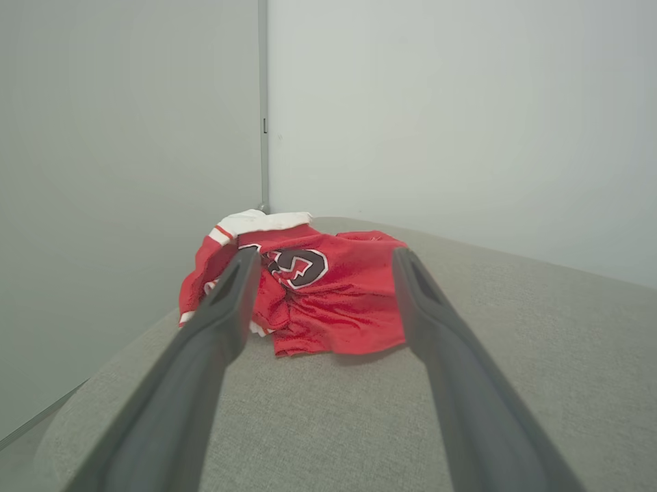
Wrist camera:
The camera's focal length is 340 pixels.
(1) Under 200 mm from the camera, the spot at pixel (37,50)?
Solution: nope
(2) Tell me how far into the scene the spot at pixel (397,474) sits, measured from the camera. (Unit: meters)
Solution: ~0.221 m
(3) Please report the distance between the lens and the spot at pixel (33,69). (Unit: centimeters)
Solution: ~39.1 cm
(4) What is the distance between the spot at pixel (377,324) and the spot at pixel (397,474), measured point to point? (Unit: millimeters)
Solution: ~119 mm
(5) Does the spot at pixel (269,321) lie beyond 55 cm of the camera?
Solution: nope
